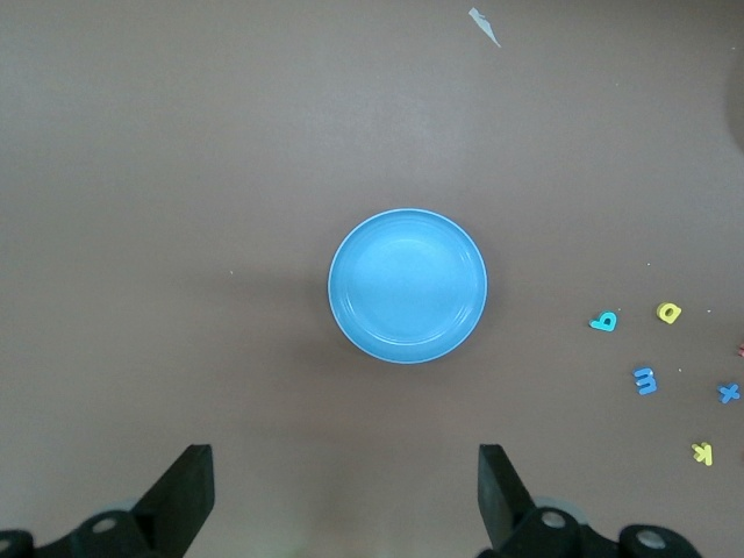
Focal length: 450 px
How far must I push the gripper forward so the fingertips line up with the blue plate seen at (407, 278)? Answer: 41.4 centimeters.
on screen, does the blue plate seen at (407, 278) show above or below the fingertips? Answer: Above.
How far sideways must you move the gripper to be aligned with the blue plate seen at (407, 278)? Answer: Right by 5.0 centimeters.
